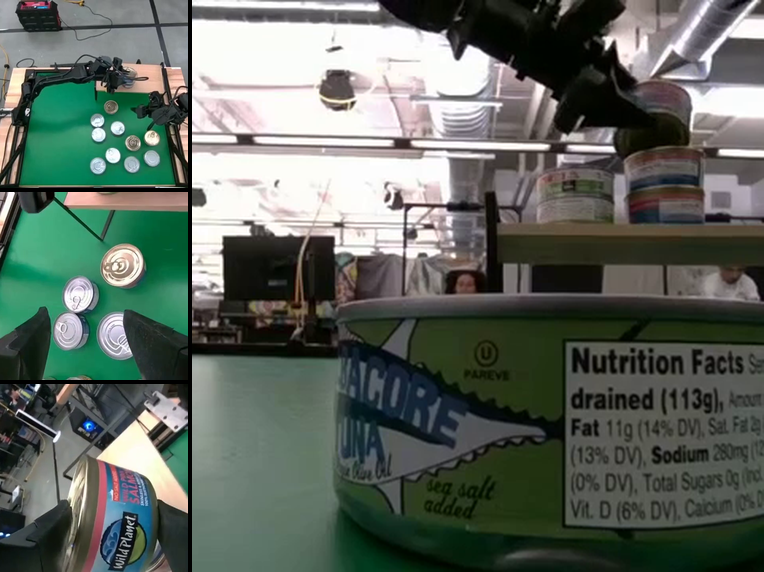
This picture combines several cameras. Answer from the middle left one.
How far forward, along the gripper's axis, is the shelf leg at column 107, row 224 from the tips of the jaws? Use millimetres. Tell me briefly.
The shelf leg at column 107, row 224: 356 mm.

how far do the fingers have to go forward to get to the gold tin at column 122, row 265
Use millimetres. Tell me briefly.
229 mm ahead.

how far is the shelf leg at column 107, row 224 off the gripper line vertically in the hand cam
Use millimetres. Tell me briefly.
A correction of 54 mm up.

To center the gripper on the gold tin at column 122, row 265, go left or right? Tell me briefly.
It's right for the gold tin at column 122, row 265.

